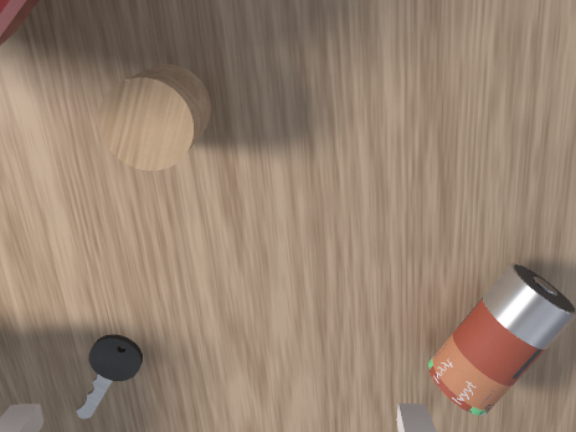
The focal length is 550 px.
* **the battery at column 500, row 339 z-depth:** 224mm
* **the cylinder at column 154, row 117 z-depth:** 190mm
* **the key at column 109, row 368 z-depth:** 271mm
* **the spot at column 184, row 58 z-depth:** 216mm
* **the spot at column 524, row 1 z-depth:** 202mm
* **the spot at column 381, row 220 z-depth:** 239mm
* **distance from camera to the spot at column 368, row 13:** 206mm
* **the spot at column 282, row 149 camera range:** 228mm
